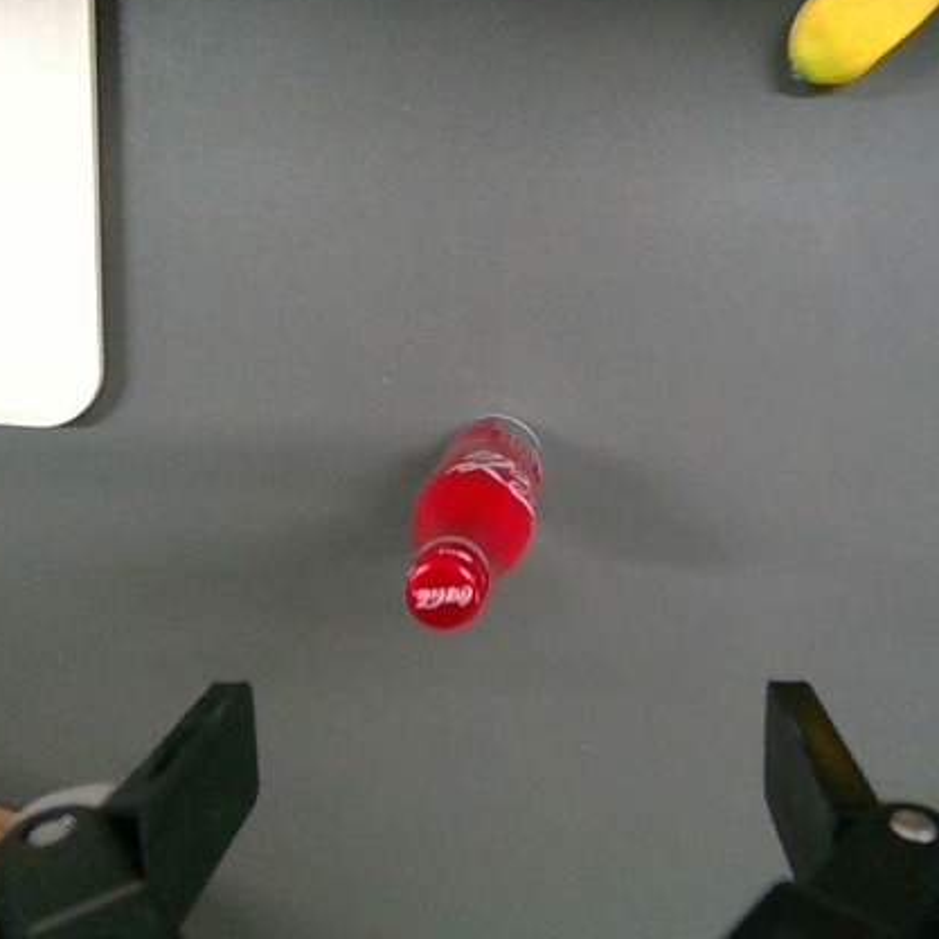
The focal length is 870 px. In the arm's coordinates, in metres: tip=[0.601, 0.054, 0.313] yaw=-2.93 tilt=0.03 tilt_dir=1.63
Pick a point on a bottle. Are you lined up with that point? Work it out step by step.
Bottle: at (471, 521)
Spot straight below the gripper: (543, 402)
Gap right in the picture ≈ -0.026 m
Gap up in the picture ≈ -0.024 m
Picture right, in the arm's axes = (cos(yaw), sin(yaw)) = (cos(-2.93), sin(-2.93)) = (-0.978, -0.210)
Picture up, in the arm's axes = (-sin(yaw), cos(yaw)) = (0.210, -0.978)
Move = gap right × picture right + gap up × picture up = -0.026 × (-0.978, -0.210) + (-0.024) × (0.210, -0.978) = (0.020, 0.029) m
Target = tip + move = (0.601, 0.054) + (0.020, 0.029) = (0.621, 0.083) m
Distance to move = √(0.020² + 0.029²) = 0.035 m
Lined up (within 0.02 m)? 0.035 ≥ 0.02, so no
